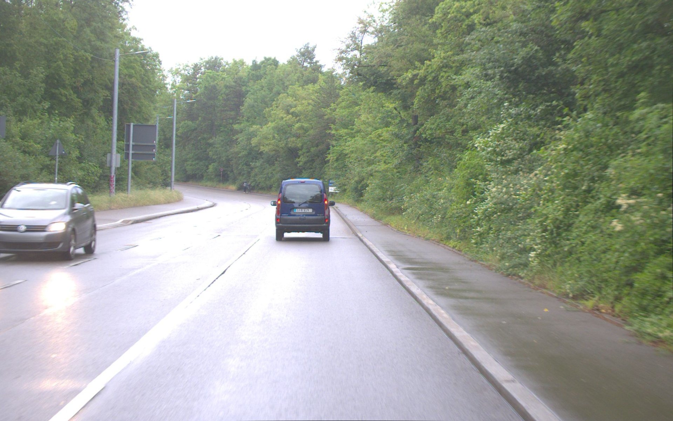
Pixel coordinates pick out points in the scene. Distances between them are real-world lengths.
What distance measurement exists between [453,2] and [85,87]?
3883 centimetres

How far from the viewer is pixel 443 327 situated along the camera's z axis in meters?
13.0

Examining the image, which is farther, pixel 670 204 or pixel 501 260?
pixel 501 260

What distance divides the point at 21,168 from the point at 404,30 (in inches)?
947

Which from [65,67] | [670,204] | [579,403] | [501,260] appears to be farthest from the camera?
[65,67]

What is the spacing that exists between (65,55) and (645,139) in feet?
177

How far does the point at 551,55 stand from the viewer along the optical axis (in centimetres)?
2097

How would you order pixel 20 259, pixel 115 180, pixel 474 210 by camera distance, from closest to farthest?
pixel 20 259
pixel 474 210
pixel 115 180

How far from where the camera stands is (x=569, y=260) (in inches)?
679

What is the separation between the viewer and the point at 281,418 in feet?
26.4

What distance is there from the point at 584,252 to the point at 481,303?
110 inches

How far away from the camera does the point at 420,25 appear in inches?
1831

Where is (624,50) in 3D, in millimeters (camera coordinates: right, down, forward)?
(4137, -2200, 17098)

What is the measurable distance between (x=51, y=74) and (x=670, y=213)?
5060 centimetres

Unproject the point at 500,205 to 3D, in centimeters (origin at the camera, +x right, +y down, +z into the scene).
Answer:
(335, -2, 2424)

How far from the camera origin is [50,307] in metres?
14.7

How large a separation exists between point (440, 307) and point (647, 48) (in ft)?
16.1

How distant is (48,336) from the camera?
11.9 m

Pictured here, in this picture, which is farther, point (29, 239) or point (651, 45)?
point (29, 239)

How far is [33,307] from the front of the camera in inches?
574

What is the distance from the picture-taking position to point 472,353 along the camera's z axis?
1090 centimetres

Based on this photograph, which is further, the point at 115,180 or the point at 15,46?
the point at 115,180

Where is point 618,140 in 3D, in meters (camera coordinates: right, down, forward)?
(3.86, -0.89, 16.31)
